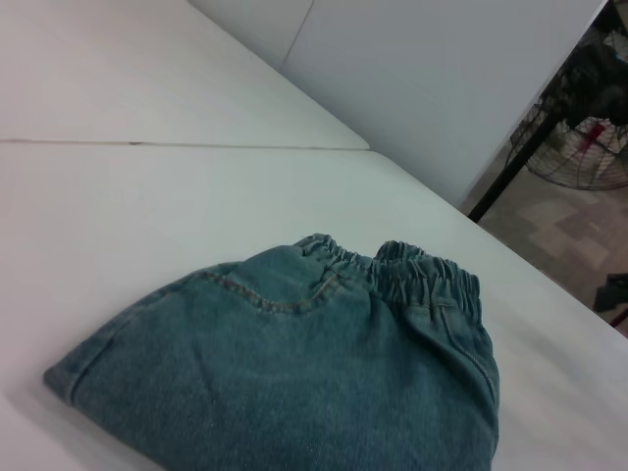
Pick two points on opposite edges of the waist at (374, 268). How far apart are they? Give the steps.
True size: about 12.4 cm
Edge pixels: (304, 254), (479, 289)
Size in pixels = sqrt((479 - 304)^2 + (289 - 254)^2) = 178 px
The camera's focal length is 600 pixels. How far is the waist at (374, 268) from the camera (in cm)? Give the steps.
Depth = focal length * true size / size in pixels = 600 * 12.4 / 178 = 41.8 cm
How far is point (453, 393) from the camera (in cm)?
33.4
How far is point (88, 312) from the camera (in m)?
0.323
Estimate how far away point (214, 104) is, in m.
0.703
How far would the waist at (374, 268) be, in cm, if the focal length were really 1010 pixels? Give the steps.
Depth = focal length * true size / size in pixels = 1010 * 12.4 / 178 = 70.4 cm
